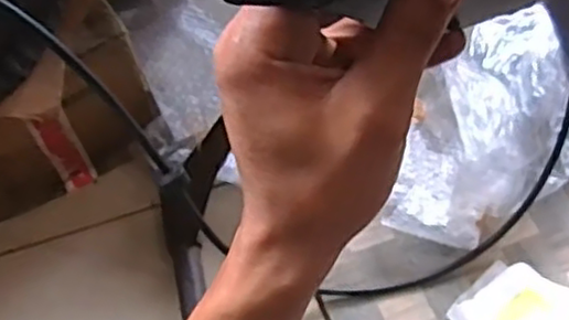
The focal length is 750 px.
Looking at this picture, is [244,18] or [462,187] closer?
[244,18]

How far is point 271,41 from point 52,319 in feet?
2.583

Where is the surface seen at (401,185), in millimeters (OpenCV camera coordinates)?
(164, 36, 1039)

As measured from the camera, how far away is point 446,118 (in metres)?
1.136

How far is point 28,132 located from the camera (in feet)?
3.026

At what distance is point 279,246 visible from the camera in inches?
11.28

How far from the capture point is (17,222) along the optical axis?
1.059 m

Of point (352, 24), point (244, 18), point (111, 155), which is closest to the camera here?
point (244, 18)

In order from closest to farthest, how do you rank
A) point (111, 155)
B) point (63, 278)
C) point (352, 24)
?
point (352, 24) < point (63, 278) < point (111, 155)

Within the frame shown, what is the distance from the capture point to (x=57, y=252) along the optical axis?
3.283 feet

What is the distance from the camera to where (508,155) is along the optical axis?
101.5 cm

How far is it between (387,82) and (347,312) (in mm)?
761

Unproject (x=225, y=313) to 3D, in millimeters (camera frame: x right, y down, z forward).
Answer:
(-24, 63, 304)

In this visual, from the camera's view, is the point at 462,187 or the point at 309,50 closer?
the point at 309,50

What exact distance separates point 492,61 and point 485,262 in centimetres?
27.0

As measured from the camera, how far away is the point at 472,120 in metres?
1.023

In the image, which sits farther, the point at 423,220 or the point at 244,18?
the point at 423,220

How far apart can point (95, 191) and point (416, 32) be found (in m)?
0.875

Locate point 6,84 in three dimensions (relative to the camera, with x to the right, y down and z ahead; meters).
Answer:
(-0.312, -0.085, 0.846)

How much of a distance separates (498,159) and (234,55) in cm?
81.4

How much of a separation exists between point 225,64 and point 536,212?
0.884 meters

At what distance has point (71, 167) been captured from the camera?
105.7 centimetres

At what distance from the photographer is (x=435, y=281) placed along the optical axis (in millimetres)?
1006
